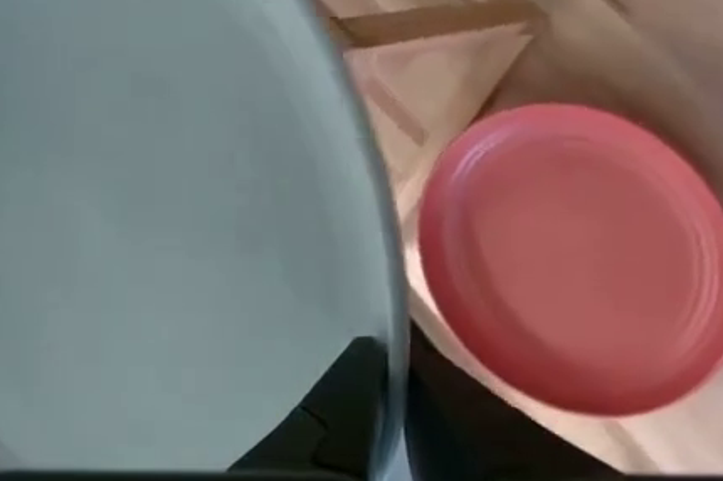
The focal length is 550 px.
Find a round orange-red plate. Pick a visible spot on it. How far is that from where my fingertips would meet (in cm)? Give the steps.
Where the fingertips would meet: at (397, 365), depth: about 11.0 cm
Round orange-red plate: at (579, 258), depth: about 33.4 cm
Forward = object depth - fingertip depth = 33.4 - 11.0 = 22.4 cm
Right of the fingertips: about 13.3 cm
Down from the fingertips: about -2.7 cm
Total distance = sqrt(forward^2 + right^2 + down^2) = sqrt(22.4^2 + 13.3^2 + (-2.7)^2) = 26.2 cm
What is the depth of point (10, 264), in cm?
16.9
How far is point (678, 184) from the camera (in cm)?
27.1
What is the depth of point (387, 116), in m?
0.417
